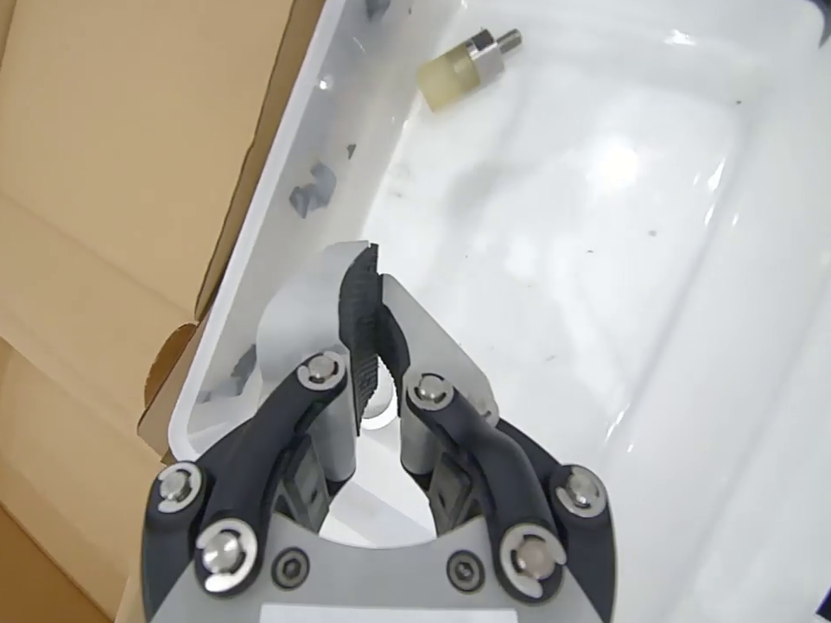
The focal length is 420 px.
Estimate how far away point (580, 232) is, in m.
0.218
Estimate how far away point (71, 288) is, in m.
0.275
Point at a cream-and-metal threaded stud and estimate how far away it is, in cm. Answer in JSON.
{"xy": [467, 67], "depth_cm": 22.2}
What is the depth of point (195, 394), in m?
0.183
